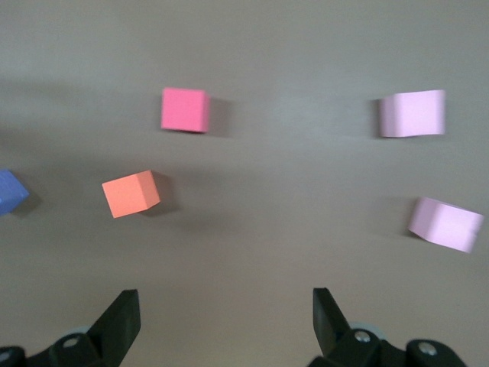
The lateral and vertical move bringing the gripper in line with the orange block at (131, 194) is 16.5 cm left and 1.0 cm up.
The approach depth from the fingertips to the orange block at (131, 194) is about 30.0 cm.
